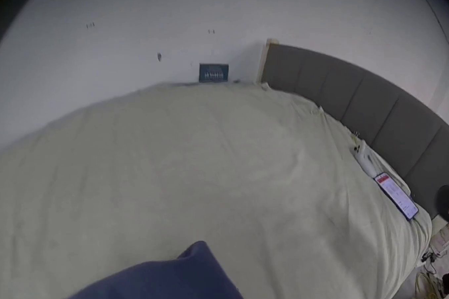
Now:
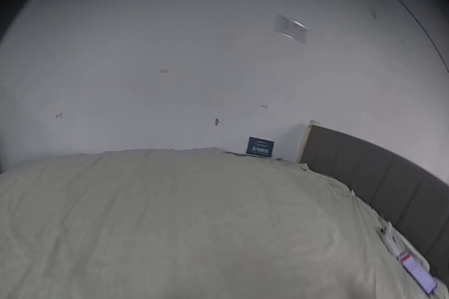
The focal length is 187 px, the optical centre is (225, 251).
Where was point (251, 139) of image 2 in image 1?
[202, 66]
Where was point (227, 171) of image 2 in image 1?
[175, 104]
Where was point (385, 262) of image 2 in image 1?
[360, 182]
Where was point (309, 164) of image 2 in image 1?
[271, 83]
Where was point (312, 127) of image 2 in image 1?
[271, 46]
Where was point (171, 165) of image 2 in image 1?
[113, 114]
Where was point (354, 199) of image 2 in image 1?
[322, 116]
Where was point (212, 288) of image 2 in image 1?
[159, 237]
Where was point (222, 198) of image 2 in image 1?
[168, 135]
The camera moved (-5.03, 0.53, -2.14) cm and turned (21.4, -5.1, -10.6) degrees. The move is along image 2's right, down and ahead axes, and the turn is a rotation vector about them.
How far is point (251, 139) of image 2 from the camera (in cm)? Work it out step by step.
Match in image 1: (202, 66)
Lens distortion: too large to triangulate
Depth ≈ 104.2 cm
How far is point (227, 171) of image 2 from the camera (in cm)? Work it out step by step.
Match in image 1: (175, 104)
Lens distortion: too large to triangulate
Depth ≈ 64.0 cm
